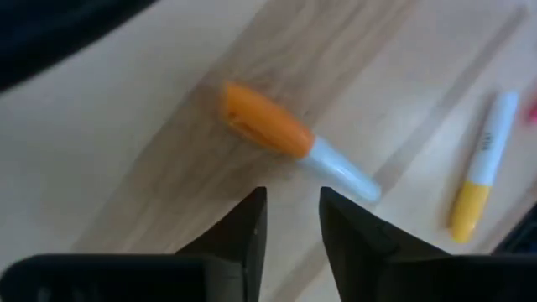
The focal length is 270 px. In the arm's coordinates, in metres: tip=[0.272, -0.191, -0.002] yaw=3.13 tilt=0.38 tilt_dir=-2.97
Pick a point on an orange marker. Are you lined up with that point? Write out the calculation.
Orange marker: at (289, 137)
Spot straight below the gripper: (287, 193)
Gap right in the picture ≈ -0.005 m
Gap up in the picture ≈ 0.028 m
Picture right, in the arm's axes = (cos(yaw), sin(yaw)) = (cos(3.13), sin(3.13)) = (-1.000, 0.012)
Picture up, in the arm's axes = (-sin(yaw), cos(yaw)) = (-0.012, -1.000)
Move = gap right * picture right + gap up * picture up = -0.005 * (-1.000, 0.012) + 0.028 * (-0.012, -1.000) = (0.005, -0.028) m
Target = tip + move = (0.272, -0.191) + (0.005, -0.028) = (0.277, -0.219) m
Distance to move = sqrt(0.005^2 + (-0.028)^2) = 0.028 m
Lined up (within 0.02 m)? 0.028 >= 0.02, so no
